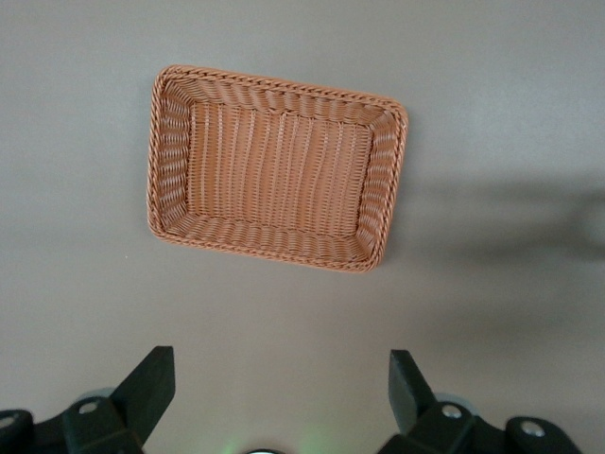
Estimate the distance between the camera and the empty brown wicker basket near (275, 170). roughly 0.558 m
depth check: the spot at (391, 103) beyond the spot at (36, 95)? no
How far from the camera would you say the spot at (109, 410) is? roughly 0.107 m
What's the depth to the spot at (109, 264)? roughly 0.602 m
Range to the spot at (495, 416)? roughly 0.642 m
